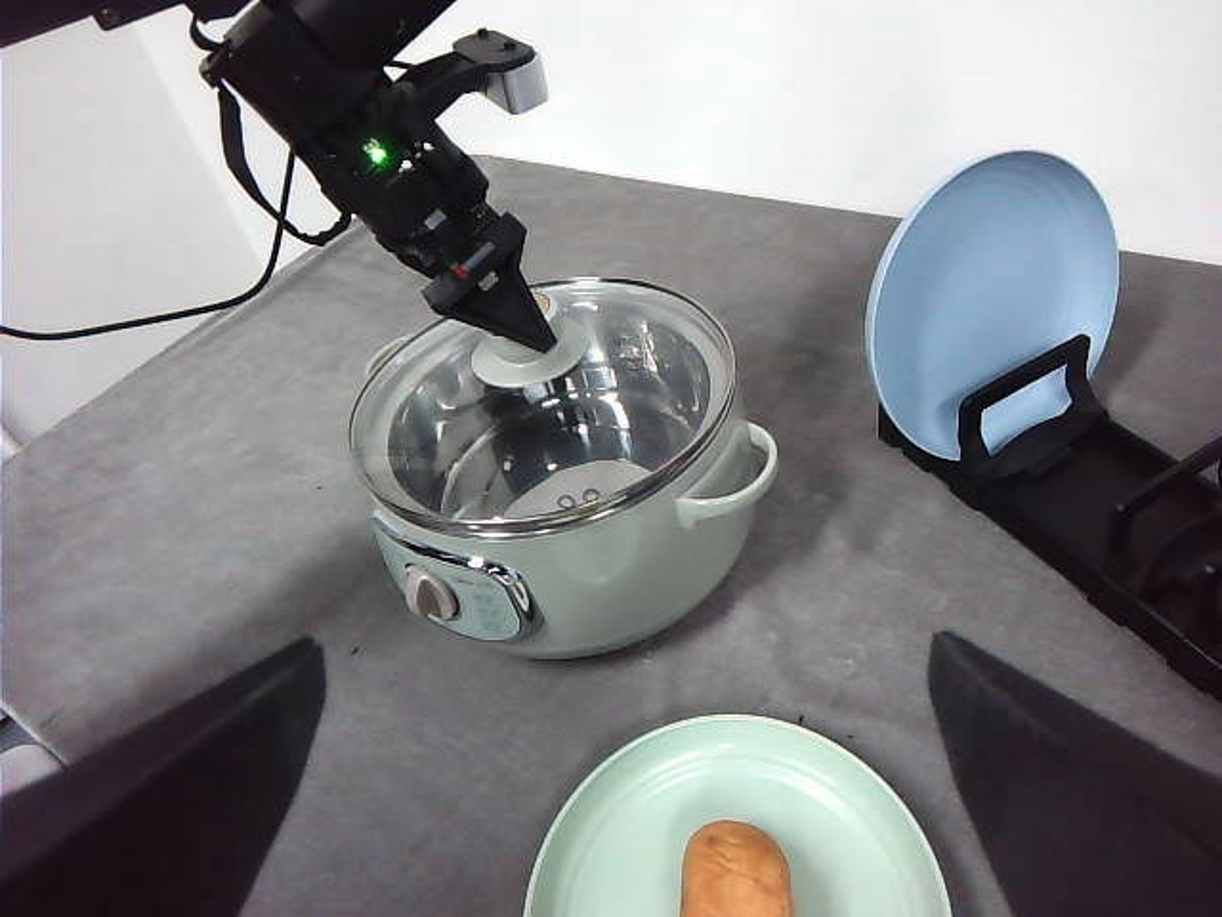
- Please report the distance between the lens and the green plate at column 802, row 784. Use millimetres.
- Around 460 millimetres.
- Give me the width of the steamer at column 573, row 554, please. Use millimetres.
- I'd estimate 228 millimetres.
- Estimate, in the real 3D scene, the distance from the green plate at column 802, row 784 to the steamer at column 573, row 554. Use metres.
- Looks like 0.172 metres.
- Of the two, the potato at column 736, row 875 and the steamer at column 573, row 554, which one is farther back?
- The steamer lies farther out.
